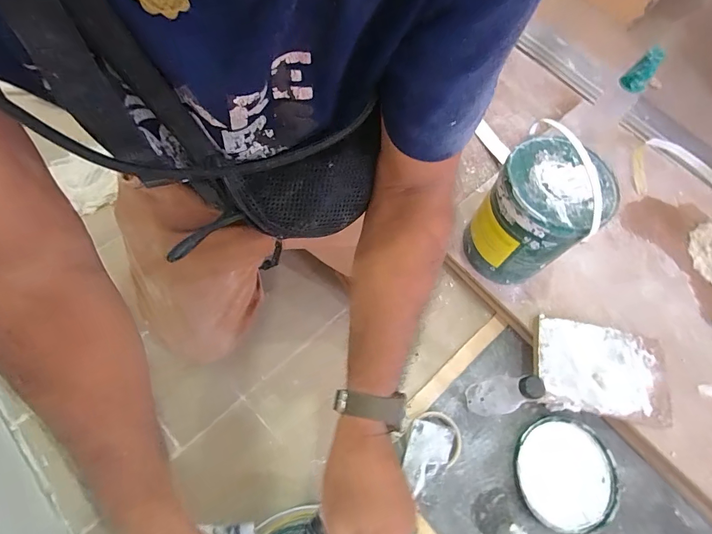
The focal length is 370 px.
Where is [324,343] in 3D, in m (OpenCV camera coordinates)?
(-0.056, 0.139, 0.671)

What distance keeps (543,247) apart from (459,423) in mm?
325

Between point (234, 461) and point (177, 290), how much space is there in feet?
0.92

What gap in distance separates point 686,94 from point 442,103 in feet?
4.78

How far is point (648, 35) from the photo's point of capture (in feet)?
3.69

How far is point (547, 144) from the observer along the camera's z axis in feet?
1.88

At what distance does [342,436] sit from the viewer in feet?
0.92

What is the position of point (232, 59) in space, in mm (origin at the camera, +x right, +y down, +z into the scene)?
(-64, -108, 199)

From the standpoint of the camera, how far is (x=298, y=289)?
2.349 feet

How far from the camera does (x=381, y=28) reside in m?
0.20

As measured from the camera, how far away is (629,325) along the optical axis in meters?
0.66

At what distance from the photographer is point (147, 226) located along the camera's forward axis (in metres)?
0.48

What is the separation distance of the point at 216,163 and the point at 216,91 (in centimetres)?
8.0

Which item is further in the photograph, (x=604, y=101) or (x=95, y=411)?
(x=604, y=101)

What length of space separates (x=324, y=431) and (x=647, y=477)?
1.782ft

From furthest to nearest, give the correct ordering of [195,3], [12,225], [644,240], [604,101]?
[604,101] > [644,240] > [12,225] > [195,3]

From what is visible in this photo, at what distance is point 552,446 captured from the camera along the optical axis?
604mm

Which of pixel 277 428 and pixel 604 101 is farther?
pixel 604 101

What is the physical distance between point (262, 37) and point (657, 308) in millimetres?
825

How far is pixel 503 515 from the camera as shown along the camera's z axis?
0.57 meters

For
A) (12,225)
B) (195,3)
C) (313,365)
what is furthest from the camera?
(313,365)

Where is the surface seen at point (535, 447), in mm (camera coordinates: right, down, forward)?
(301, 302, 602)

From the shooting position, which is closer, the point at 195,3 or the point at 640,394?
the point at 195,3
